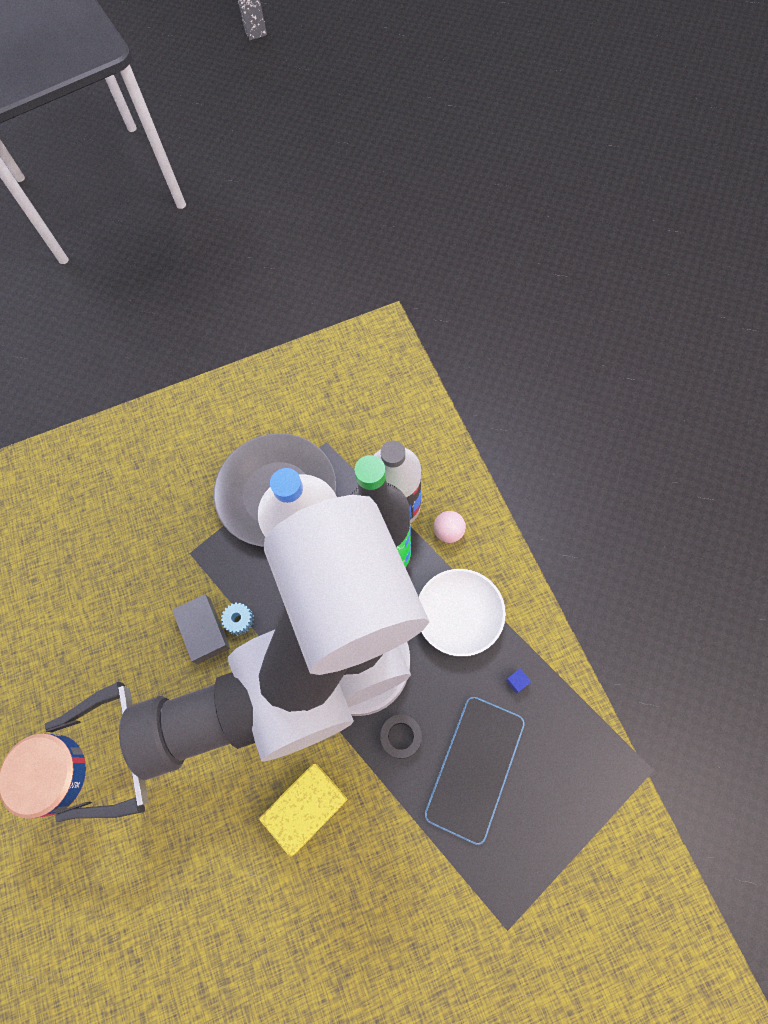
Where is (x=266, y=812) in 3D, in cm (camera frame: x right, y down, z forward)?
(-13.9, 35.6, 81.0)

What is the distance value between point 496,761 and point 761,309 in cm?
155.8

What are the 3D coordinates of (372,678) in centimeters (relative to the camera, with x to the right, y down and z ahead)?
(-1.2, 18.0, 73.7)

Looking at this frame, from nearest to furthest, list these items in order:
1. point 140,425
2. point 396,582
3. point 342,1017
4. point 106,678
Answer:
point 396,582, point 342,1017, point 106,678, point 140,425

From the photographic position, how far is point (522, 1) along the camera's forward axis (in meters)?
2.31

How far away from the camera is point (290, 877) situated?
815 mm

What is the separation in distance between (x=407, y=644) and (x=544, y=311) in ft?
4.18

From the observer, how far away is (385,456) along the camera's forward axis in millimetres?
819

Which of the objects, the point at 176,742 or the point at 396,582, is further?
the point at 176,742

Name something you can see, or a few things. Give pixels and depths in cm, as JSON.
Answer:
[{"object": "phone", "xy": [474, 770], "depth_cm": 84.0}]

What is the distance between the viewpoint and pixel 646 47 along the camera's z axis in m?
2.20

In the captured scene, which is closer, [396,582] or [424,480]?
[396,582]

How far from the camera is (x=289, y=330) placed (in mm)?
1866

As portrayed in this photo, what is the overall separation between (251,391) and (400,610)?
25.32 inches

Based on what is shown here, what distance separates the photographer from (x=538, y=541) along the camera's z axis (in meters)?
1.61

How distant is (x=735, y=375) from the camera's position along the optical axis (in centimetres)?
175.2

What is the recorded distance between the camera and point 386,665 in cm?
75.0

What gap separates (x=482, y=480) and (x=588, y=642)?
704 millimetres
